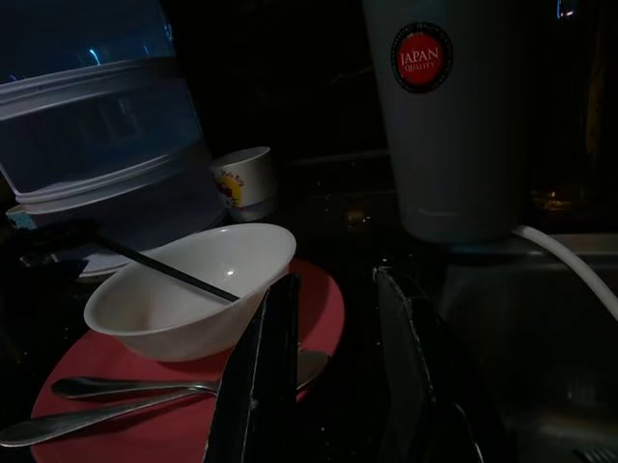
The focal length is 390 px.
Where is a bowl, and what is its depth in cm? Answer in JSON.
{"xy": [161, 317], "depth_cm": 30.6}
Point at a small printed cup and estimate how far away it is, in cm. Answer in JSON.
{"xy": [243, 173], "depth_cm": 47.9}
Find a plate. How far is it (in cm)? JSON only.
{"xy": [166, 433], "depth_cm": 21.0}
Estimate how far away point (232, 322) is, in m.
0.233
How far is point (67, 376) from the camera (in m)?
0.270
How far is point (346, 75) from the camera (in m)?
0.461
